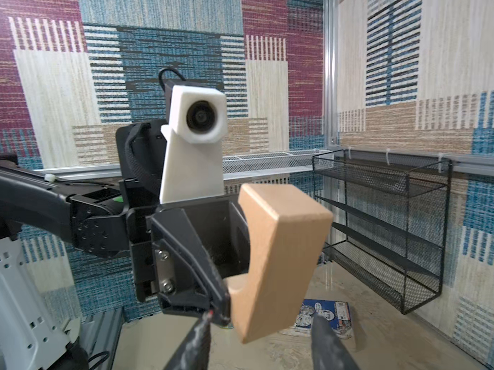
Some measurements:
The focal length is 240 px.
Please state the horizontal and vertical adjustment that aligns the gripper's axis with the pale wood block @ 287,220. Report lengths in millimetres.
10 mm right, 41 mm up
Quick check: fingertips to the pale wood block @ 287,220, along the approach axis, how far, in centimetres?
1.1 cm
